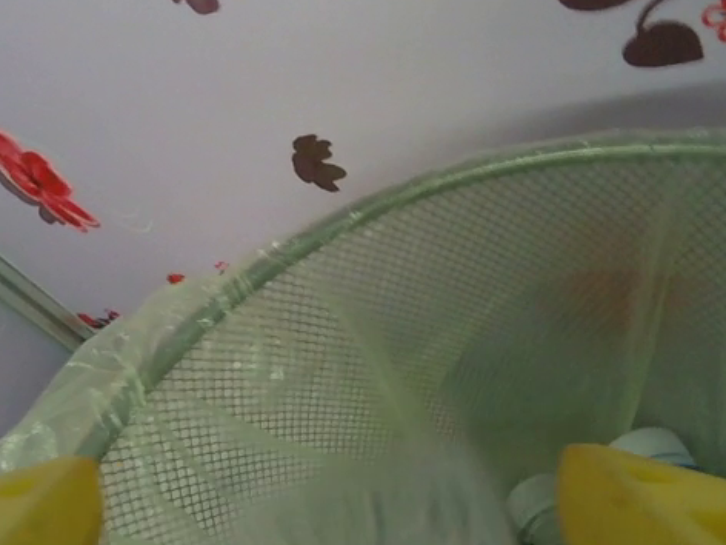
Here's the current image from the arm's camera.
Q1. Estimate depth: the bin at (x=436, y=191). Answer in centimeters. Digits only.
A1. 18.2

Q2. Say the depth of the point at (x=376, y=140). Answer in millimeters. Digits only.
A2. 302

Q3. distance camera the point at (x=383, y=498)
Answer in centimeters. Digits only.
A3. 25.4

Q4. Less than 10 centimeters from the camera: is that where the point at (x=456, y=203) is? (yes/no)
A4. no

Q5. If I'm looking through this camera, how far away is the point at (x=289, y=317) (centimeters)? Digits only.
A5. 19.5

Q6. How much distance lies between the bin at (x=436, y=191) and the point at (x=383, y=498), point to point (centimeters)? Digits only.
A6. 13.8

